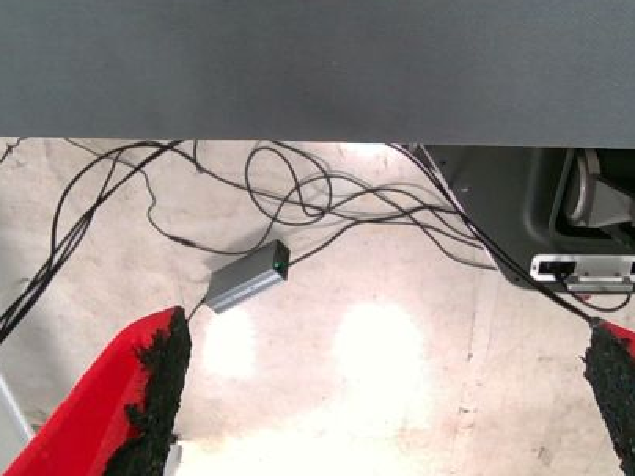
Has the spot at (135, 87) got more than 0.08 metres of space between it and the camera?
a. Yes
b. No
a.
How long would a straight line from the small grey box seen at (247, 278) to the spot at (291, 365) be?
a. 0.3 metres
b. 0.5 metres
b.
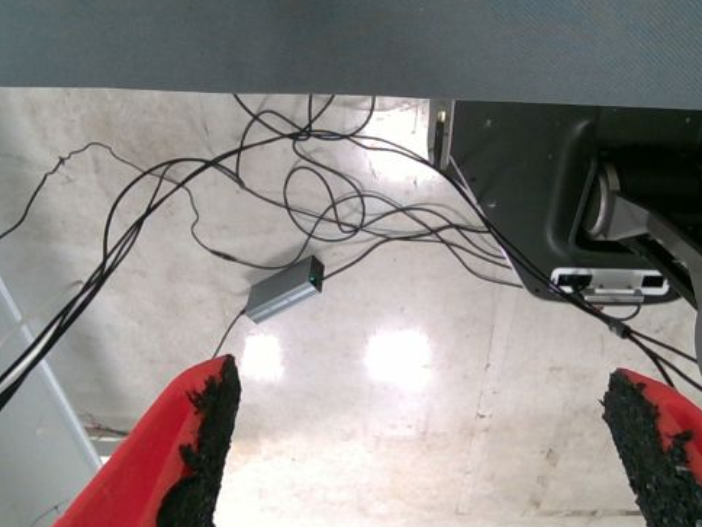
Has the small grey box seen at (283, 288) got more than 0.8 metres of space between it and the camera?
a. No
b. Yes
b.
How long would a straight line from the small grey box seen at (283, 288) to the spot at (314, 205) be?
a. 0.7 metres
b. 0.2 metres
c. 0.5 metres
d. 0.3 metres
b.
